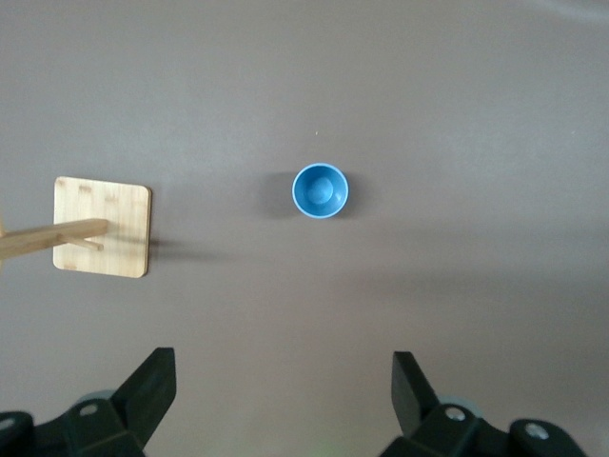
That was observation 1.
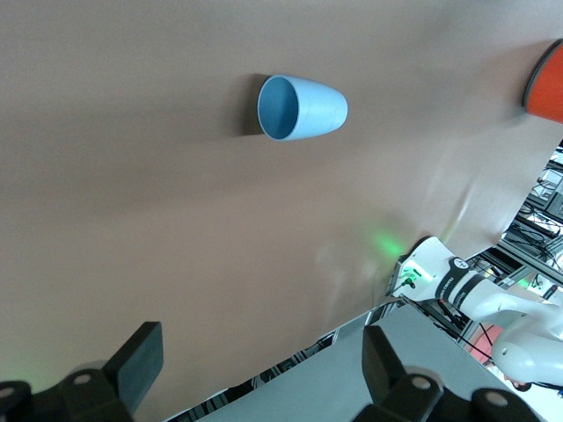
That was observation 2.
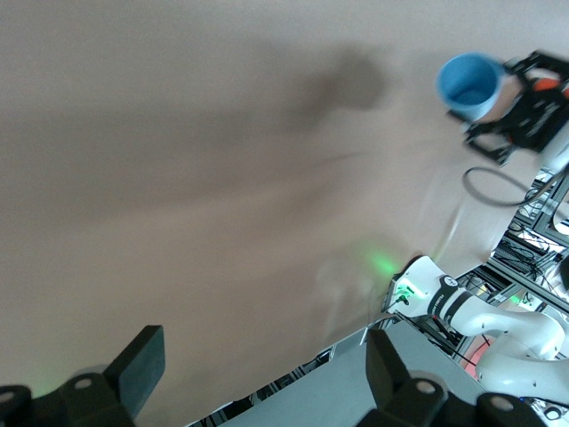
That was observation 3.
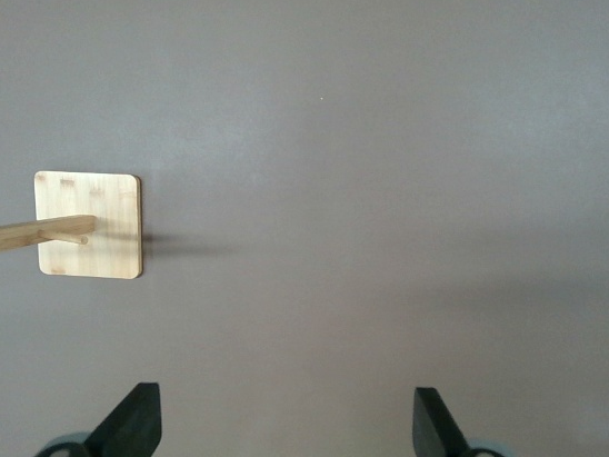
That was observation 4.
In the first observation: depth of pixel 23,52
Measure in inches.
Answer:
It's roughly 23.6 in from the lens.
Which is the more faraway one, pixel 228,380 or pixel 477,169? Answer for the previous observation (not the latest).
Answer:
It would be pixel 477,169.
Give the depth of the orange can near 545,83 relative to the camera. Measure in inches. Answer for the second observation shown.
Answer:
Depth: 32.1 in.
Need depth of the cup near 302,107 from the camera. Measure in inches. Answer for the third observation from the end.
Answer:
It's roughly 15.3 in from the lens.
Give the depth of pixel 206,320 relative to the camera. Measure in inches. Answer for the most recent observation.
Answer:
I'd say 26.7 in.
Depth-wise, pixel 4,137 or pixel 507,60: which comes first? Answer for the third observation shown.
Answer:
Pixel 4,137.
